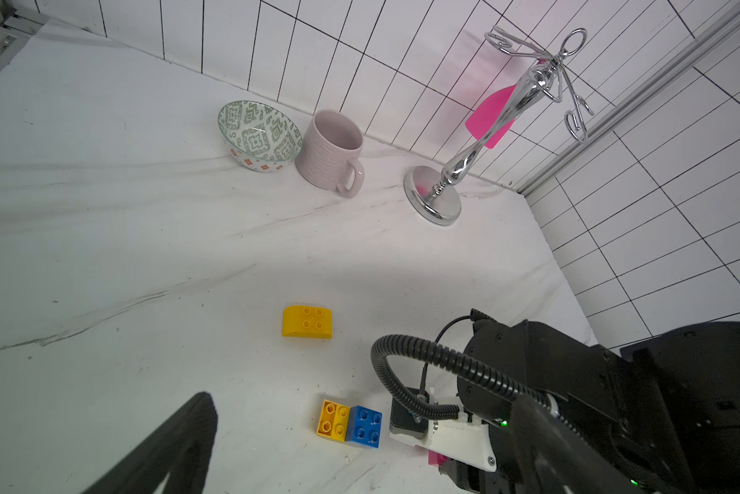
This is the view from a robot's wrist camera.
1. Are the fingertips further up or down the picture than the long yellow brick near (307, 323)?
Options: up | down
down
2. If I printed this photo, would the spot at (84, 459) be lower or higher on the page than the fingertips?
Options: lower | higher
lower
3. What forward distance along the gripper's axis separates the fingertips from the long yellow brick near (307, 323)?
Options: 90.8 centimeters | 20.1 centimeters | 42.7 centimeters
20.1 centimeters
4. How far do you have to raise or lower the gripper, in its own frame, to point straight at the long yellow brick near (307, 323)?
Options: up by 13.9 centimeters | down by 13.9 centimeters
down by 13.9 centimeters
